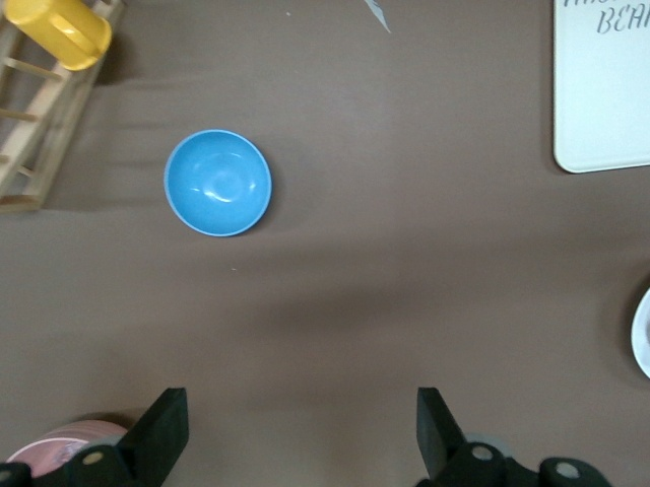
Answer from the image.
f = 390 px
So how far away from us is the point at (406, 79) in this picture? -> 529 mm.
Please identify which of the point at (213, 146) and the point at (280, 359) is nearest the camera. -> The point at (213, 146).
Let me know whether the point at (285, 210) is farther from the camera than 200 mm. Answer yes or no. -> Yes.
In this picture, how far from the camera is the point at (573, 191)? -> 559 mm.
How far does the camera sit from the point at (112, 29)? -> 507 mm.
